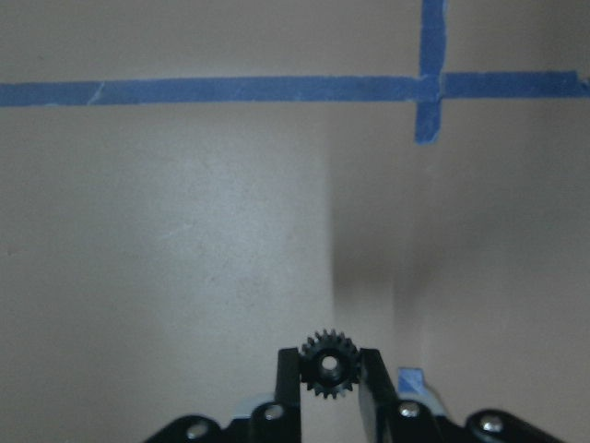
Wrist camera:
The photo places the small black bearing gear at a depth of 17 cm.
